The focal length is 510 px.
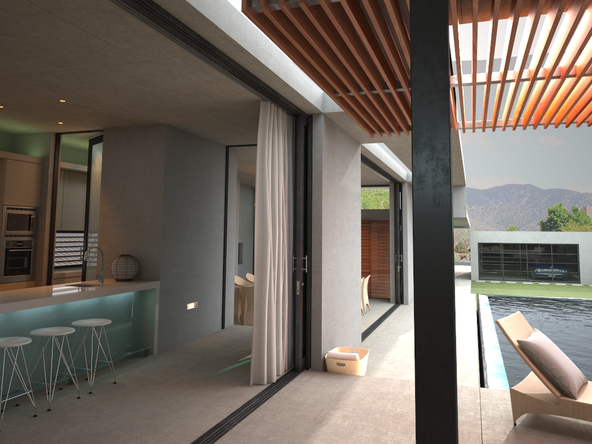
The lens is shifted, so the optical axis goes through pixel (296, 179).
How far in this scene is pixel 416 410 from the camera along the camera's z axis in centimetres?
161

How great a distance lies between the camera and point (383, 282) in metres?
18.1

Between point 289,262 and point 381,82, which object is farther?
point 289,262

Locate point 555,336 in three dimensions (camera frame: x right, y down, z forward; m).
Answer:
(4.81, 2.92, 9.45)

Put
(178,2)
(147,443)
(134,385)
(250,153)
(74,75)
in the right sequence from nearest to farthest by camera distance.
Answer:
(178,2), (147,443), (74,75), (134,385), (250,153)

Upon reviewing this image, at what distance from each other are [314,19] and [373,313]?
9.82 m

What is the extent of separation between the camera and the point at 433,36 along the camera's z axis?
171 cm

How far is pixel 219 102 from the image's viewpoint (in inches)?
221

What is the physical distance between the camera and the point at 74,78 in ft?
15.7

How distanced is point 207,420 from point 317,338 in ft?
6.24

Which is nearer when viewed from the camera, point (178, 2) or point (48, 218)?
point (178, 2)

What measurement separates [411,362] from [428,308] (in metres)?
6.31

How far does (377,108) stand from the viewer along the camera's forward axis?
16.5ft

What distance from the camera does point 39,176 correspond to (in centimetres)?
731

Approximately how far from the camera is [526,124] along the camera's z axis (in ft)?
18.6

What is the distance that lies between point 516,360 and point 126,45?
698cm

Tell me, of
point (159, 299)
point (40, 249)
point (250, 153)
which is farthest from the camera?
point (250, 153)

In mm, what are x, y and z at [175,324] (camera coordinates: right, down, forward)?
(-1619, 1946, 6860)

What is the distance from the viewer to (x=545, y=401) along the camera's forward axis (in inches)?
159

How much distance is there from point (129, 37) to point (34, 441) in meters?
3.03

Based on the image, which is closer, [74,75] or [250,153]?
[74,75]

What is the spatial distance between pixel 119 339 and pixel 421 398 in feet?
17.1

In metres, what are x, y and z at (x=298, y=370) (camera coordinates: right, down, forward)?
(0.02, 2.12, 5.66)
